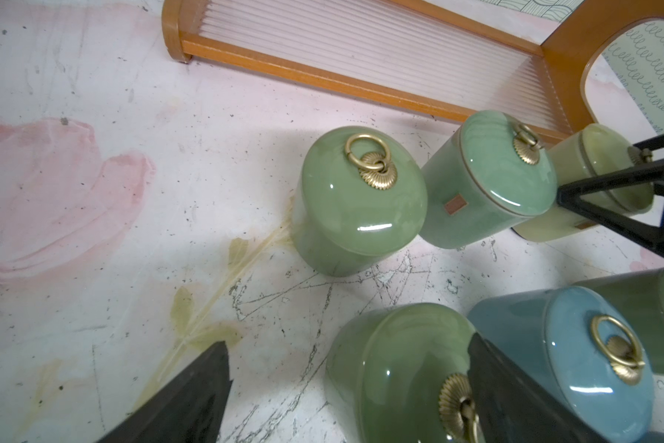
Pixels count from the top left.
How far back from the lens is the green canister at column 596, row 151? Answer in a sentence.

It's 19.9 centimeters away.

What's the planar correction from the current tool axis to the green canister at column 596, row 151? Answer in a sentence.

It's 19.7 centimeters to the right and 4.0 centimeters up in the gripper's frame.

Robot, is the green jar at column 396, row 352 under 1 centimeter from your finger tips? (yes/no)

No.

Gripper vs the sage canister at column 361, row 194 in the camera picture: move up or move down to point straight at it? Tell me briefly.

Direction: up.

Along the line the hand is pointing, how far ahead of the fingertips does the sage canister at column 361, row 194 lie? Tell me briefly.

About 5.3 centimeters along the axis.

